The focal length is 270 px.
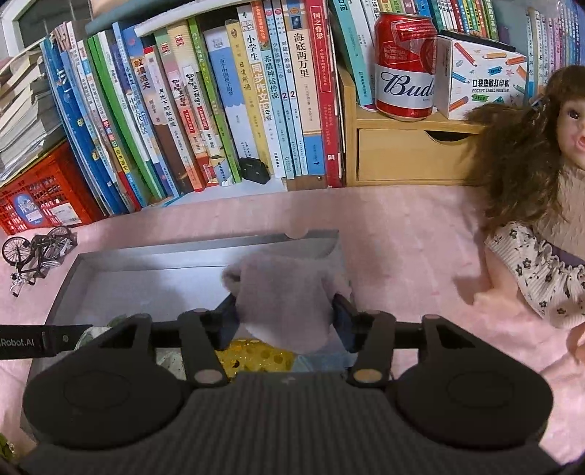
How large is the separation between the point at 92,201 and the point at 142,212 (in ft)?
0.31

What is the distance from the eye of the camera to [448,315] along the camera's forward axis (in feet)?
0.62

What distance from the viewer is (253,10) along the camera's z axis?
0.21 m

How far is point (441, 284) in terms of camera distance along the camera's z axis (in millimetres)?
211

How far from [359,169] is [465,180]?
143mm

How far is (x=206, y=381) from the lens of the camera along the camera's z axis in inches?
2.13

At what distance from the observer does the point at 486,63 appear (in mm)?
195

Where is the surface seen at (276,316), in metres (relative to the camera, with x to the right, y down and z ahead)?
(-0.005, 0.038, 0.119)

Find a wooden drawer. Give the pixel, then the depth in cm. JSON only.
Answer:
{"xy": [410, 154], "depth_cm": 28.3}

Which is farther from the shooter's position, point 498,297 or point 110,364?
point 498,297

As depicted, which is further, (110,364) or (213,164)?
(213,164)

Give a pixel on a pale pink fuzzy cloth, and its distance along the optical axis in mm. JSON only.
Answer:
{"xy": [289, 289], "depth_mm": 123}

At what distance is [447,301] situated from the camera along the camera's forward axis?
7.85 inches

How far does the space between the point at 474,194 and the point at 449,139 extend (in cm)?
7.6

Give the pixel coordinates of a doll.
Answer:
(530, 190)

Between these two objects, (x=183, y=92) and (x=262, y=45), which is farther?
(x=183, y=92)

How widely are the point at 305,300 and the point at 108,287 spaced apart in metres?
0.25

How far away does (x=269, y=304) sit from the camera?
12.0cm

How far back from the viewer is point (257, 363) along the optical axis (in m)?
0.16

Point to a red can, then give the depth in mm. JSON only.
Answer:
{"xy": [406, 69], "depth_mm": 209}

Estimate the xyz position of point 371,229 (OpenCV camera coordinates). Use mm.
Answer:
(84, -3, 269)
